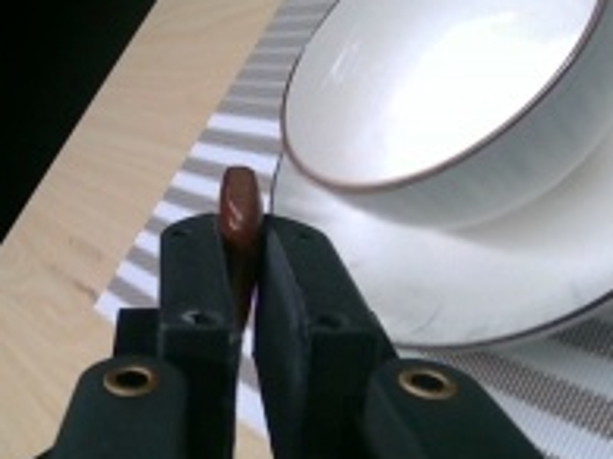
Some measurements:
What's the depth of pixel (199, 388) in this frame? Close to 74 mm.
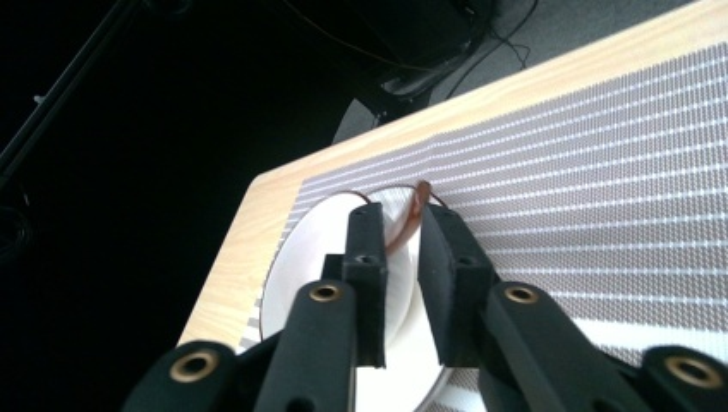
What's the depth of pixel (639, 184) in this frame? Close to 192 mm.
